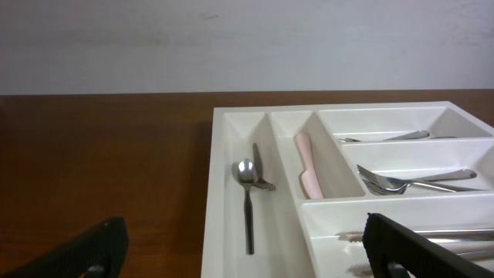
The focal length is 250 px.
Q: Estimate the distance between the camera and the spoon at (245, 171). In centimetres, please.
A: Roughly 33.7 centimetres.
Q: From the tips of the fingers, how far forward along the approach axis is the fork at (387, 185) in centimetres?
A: Roughly 20.4 centimetres.
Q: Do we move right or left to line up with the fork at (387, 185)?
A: Right.
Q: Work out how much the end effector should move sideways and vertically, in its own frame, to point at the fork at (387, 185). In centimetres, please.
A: Right by 18.8 centimetres, then down by 13.1 centimetres.
